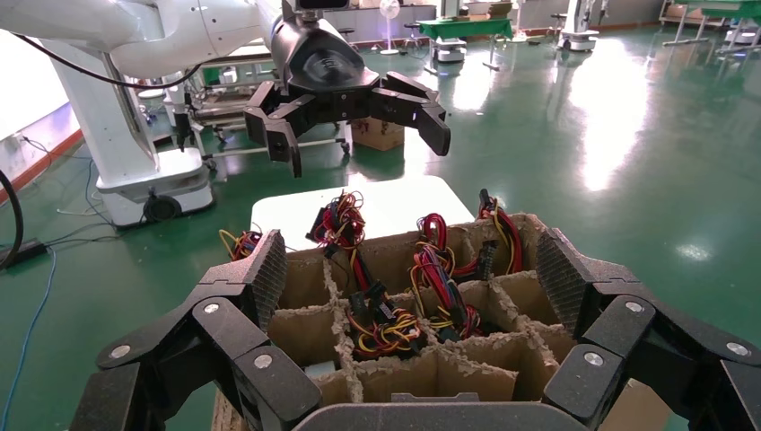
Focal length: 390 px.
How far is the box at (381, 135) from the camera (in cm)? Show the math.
Actual size ≈ 46.3 cm
Edge pixels: (352, 128), (403, 141)
Apparent size = √((403 - 352)² + (141 - 128)²) = 53 px
Distance = focal length × actual size / apparent size = 390 × 46.3 / 53 = 340.7 cm
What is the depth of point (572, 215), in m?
2.481
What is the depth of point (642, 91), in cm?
457.3
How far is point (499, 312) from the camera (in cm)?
43.7
